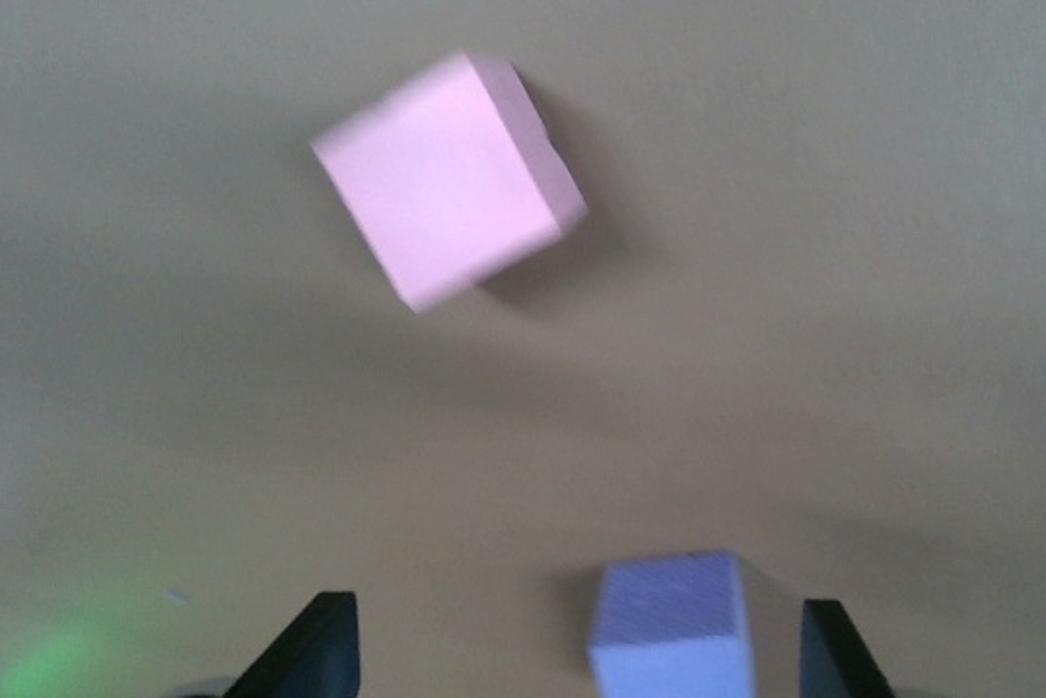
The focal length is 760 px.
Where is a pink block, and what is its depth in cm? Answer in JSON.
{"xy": [450, 174], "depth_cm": 24.3}
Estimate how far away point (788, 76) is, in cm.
28.1
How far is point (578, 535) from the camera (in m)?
0.349
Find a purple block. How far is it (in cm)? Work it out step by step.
Pixel: (673, 679)
Opposite edges: (592, 665), (753, 651)
Span in pixels = √((753 − 592)² + (665 − 651)²) = 162 px
Real span ≈ 6.2 cm
Depth = focal length × real span / span in pixels = 760 × 6.2 / 162 = 29.1 cm
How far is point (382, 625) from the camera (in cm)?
37.5
